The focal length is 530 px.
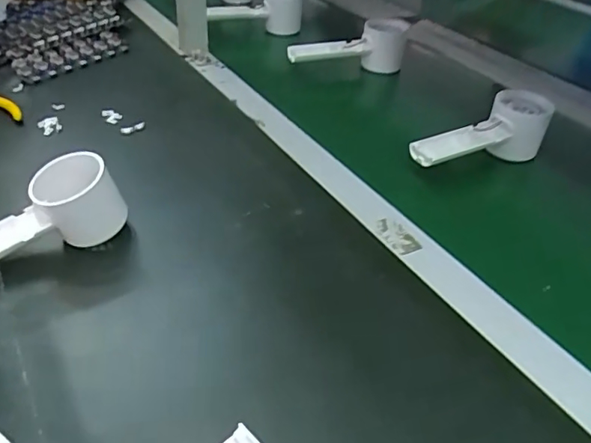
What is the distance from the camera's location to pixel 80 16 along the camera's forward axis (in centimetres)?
71.9

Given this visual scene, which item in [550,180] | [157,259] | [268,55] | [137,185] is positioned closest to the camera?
[157,259]

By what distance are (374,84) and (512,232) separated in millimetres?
262

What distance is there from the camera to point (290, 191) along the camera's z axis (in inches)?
18.67

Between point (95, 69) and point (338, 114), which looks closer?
point (95, 69)

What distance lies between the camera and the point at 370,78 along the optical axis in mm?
700

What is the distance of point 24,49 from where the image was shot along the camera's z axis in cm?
65.8

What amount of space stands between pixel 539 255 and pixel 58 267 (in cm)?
52.0

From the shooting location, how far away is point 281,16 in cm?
75.4

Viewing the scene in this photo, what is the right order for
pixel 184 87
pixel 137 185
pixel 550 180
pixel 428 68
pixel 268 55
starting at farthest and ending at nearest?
pixel 268 55
pixel 428 68
pixel 184 87
pixel 550 180
pixel 137 185

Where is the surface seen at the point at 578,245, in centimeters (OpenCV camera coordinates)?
(32.2, 2.7, 60.2)

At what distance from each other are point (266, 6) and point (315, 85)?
133mm

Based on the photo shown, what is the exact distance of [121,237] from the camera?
428 mm

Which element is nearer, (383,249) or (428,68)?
(383,249)

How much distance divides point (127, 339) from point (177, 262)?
2.94 inches

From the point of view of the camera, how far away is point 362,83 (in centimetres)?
70.8

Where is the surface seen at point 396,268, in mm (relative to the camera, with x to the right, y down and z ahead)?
(77, 36, 404)

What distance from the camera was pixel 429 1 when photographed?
981 mm

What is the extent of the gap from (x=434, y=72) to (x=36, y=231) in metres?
0.531

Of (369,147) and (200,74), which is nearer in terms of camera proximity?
(200,74)

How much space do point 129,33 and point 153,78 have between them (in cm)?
14.8

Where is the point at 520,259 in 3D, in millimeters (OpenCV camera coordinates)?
(271, 46, 639)

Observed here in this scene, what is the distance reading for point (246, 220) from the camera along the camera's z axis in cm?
44.5
